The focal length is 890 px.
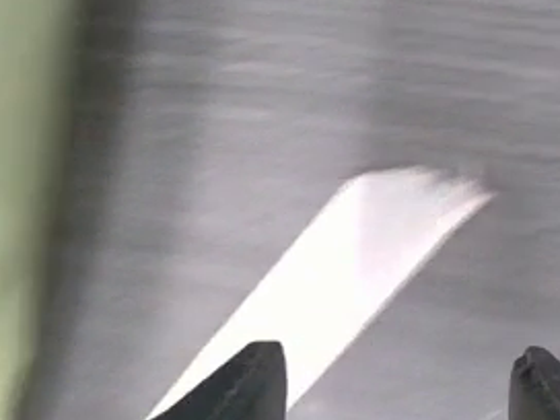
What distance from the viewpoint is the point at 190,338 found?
0.763 feet

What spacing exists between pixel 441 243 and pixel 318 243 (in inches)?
1.20

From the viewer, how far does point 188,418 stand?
109mm

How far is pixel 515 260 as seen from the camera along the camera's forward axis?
0.655 feet

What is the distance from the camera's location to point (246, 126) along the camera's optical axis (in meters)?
0.219

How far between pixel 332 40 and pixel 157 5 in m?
0.045

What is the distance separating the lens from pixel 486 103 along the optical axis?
0.198 metres

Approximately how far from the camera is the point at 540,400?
0.112m

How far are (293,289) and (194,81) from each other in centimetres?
5.6

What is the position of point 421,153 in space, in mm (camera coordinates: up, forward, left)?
(13, 205, -33)

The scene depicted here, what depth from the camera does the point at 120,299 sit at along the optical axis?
237 mm

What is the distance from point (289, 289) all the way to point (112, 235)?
0.048 metres

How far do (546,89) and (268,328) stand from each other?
0.089 metres

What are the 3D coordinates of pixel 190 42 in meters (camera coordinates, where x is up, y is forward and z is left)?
(0.040, 0.221, 0.020)

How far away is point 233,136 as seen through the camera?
221mm

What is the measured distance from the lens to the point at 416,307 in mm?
210

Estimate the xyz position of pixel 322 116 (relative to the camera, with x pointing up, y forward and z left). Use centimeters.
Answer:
(2.2, 21.2, -1.1)
